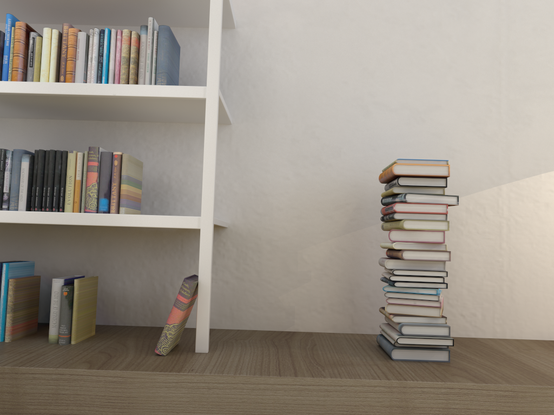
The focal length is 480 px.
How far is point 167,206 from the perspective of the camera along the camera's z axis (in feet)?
7.01

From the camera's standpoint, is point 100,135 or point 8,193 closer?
point 8,193

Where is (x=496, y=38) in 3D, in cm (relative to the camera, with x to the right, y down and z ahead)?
(99, -77, 217)

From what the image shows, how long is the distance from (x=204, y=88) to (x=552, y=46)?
1602 mm

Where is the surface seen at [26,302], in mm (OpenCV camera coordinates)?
(-947, 361, 1816)

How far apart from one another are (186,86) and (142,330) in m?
1.02

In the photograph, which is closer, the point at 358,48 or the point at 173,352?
the point at 173,352

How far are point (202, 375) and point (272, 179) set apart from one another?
99 centimetres

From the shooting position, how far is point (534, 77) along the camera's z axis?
2156 mm

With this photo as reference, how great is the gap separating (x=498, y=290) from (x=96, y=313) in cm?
176

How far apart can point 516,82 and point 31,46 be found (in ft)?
6.66

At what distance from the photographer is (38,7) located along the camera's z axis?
2042mm

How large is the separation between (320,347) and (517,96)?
1.42m

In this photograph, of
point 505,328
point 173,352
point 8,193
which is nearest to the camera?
point 173,352

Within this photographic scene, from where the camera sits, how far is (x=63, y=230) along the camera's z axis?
2135mm

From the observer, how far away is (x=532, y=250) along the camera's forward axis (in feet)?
6.89

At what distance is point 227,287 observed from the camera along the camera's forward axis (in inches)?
82.9

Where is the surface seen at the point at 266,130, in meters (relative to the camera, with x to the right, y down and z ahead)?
(-0.04, -0.35, 2.15)

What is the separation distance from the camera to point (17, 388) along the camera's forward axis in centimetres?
139

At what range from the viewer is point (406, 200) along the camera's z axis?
1.68 meters

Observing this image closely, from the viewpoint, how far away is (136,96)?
171 cm

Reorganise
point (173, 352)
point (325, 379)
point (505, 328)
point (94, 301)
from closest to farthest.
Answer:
point (325, 379) → point (173, 352) → point (94, 301) → point (505, 328)
